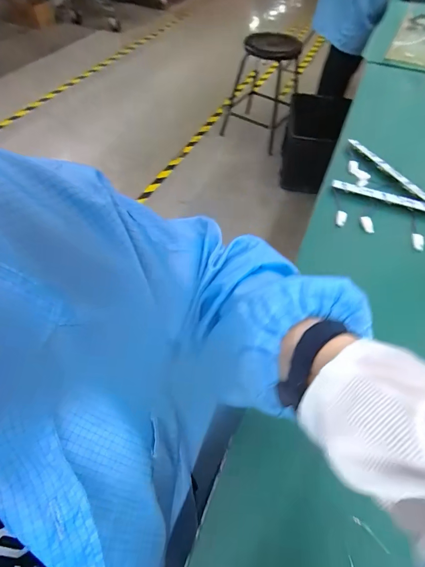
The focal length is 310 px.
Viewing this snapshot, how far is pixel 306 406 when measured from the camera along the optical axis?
18.5 cm

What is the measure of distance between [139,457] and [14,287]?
16.7 centimetres

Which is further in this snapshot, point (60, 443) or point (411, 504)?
point (60, 443)

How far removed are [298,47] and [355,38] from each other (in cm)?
29.2

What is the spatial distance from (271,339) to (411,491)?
0.335ft

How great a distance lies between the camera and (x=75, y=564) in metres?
0.197

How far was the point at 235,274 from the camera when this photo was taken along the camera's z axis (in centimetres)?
29.0

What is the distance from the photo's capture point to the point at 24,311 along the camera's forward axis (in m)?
0.181

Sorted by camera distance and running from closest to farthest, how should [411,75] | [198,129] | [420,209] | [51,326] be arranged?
[51,326], [420,209], [411,75], [198,129]

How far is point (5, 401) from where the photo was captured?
177 millimetres

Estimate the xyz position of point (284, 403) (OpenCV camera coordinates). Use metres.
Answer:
(0.050, 0.083, 0.219)

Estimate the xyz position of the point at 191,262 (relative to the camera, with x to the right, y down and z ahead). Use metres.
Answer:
(-0.020, -0.020, 0.304)

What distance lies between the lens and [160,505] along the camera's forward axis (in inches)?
10.88

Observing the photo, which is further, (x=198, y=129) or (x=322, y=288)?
(x=198, y=129)

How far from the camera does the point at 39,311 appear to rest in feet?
0.619

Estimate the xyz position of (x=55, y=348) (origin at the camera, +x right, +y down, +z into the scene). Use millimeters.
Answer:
(-100, 41, 199)

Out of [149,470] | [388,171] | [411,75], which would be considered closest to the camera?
[149,470]

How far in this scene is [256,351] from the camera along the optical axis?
0.704 ft

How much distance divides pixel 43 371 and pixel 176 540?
287mm

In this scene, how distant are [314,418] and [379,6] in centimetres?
201.6

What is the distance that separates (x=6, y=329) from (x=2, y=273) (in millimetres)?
32

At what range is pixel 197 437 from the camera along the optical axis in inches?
16.87

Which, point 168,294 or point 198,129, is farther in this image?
point 198,129
